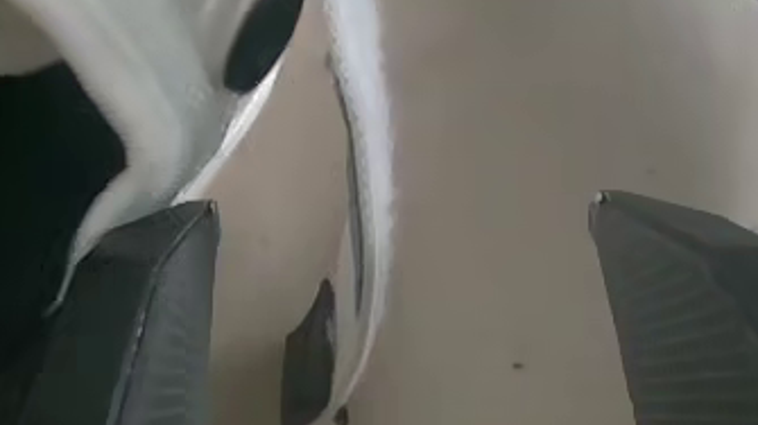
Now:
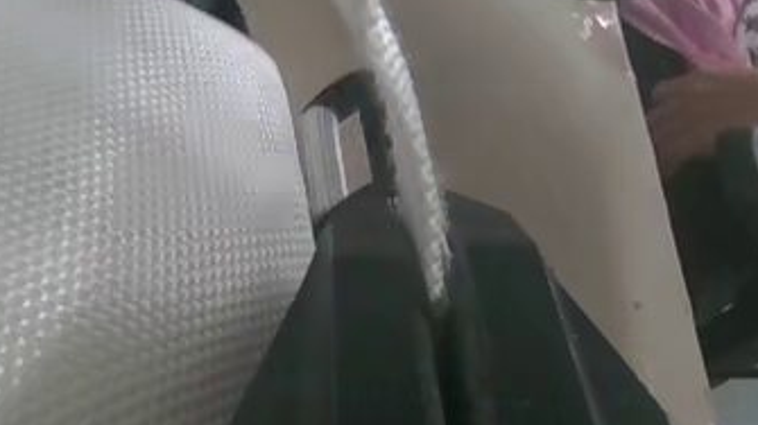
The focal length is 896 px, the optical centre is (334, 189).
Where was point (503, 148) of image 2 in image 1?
[606, 56]
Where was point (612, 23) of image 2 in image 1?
out of view
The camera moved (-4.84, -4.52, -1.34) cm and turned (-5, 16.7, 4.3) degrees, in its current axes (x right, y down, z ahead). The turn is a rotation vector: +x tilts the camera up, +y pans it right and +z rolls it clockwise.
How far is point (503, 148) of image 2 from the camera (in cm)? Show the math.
In image 1: (606, 56)
Lens distortion: small
With the camera's turn undone = (606, 56) rotated by (5, -16.7, -4.3) degrees = (326, -28)
Shift in x = 326 - 503 = -177 px
Pixels from centre = 326 - 334 = -8 px
Depth = (focal length * move right - pixels from centre * move ahead) / shift = (896 * (-4.84) - (-8) * (-1.34)) / (-177) = (-4336.64 - 10.72) / (-177) = -4347.36 / (-177) = 24.6 cm
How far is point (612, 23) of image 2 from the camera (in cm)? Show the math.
In image 1: out of view, so can't triangulate
Depth by eye: about 33.2 cm
